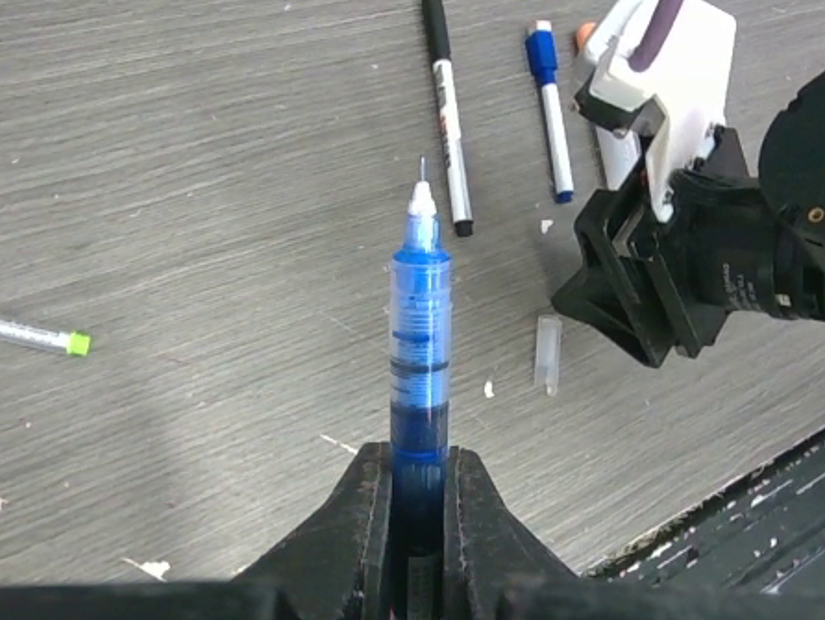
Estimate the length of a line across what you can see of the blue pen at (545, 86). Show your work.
Physical span: about 11.0 cm
Opposite edges: (536, 21), (562, 202)
Apparent span = sqrt((562 - 536)^2 + (202 - 21)^2) = 183 px
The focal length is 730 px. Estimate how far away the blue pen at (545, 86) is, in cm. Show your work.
Distance = focal length * physical span / apparent span = 730 * 11.0 / 183 = 43.9 cm
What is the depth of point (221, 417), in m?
0.340
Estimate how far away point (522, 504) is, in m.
0.397
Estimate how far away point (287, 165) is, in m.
0.369
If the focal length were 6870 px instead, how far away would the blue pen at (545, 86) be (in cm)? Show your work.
Distance = focal length * physical span / apparent span = 6870 * 11.0 / 183 = 413.0 cm
